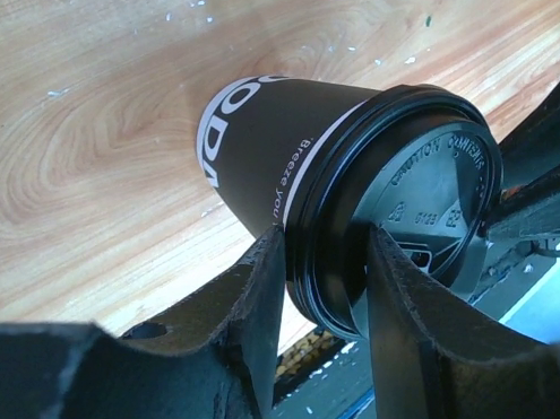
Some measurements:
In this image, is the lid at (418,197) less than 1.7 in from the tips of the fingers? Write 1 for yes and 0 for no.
1

